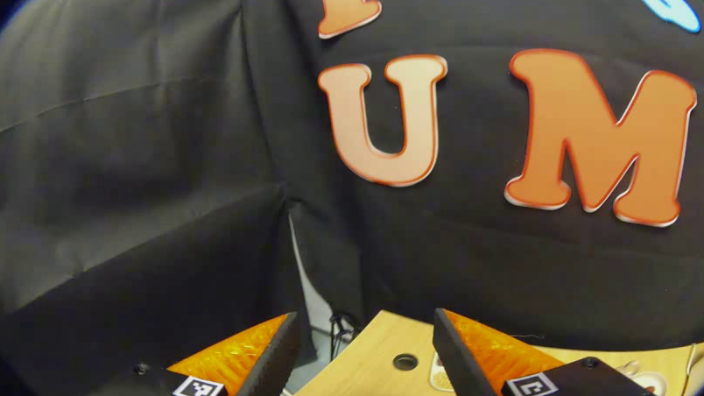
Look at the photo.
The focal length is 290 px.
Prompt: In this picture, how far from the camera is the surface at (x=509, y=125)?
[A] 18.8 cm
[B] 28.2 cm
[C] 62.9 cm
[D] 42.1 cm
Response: [D] 42.1 cm

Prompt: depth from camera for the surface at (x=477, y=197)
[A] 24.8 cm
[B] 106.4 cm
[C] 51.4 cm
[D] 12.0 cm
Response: [C] 51.4 cm

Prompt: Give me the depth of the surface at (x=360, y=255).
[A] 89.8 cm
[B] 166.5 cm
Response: [A] 89.8 cm

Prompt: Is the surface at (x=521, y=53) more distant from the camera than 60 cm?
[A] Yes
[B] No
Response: [B] No

